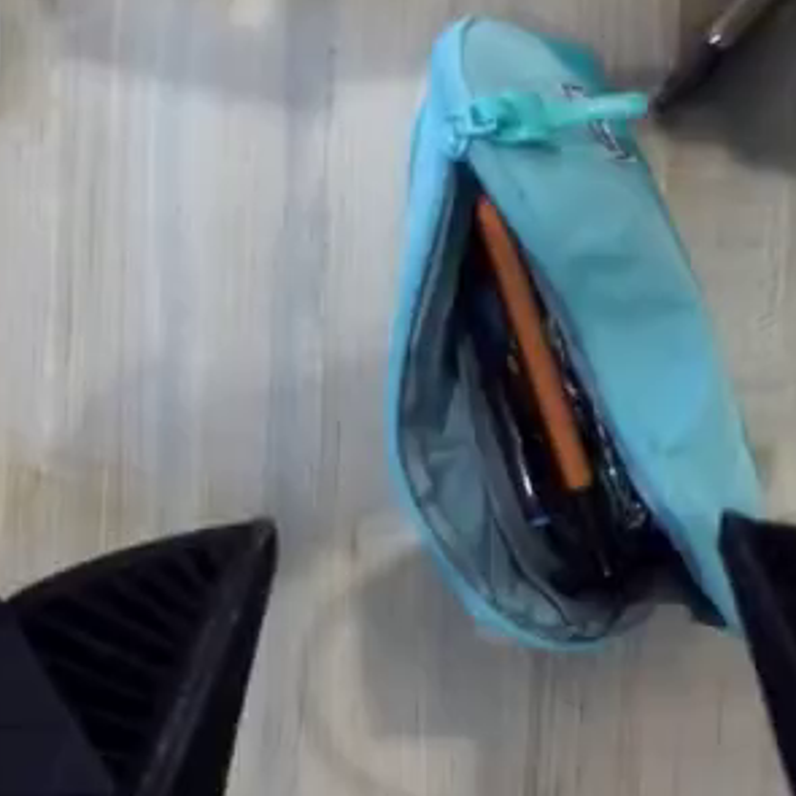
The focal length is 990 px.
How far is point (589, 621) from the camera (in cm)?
33.8
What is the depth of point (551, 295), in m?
0.32
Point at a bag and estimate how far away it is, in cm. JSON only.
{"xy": [524, 141], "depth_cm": 30.7}
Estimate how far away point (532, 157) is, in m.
0.31
